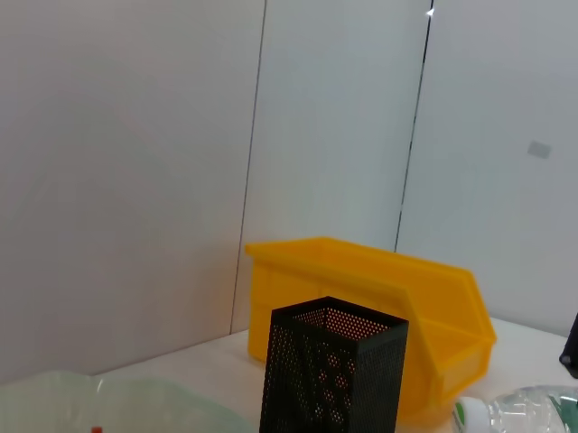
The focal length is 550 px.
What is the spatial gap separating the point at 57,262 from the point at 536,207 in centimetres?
66.3

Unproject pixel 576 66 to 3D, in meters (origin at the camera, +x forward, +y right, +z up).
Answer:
(0.772, 0.409, 0.212)

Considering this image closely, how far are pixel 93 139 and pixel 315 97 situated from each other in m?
0.32

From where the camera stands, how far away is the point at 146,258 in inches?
20.06

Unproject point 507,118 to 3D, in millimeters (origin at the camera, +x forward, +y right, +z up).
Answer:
(826, 334, 149)

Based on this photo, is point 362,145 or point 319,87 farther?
point 362,145

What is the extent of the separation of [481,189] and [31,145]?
2.173 ft

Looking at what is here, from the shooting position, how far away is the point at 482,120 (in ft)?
2.78

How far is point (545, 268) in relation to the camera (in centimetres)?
80.5

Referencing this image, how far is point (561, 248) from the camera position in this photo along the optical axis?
0.79 metres

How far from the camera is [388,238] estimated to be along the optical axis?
36.02 inches

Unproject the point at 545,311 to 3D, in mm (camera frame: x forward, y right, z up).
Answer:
(806, 380, -136)

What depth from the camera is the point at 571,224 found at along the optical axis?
0.78 m

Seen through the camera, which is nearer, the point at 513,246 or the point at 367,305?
the point at 367,305

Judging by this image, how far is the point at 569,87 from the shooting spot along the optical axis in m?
0.78

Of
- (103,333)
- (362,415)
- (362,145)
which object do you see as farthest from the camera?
(362,145)

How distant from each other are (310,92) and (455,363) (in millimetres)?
365

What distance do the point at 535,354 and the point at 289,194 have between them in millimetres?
361

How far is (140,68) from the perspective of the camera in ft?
1.54

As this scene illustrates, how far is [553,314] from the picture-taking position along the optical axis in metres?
0.80

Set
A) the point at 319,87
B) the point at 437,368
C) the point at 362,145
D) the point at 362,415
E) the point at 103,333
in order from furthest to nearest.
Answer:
the point at 362,145 > the point at 319,87 > the point at 103,333 > the point at 437,368 > the point at 362,415

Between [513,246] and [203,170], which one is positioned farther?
[513,246]
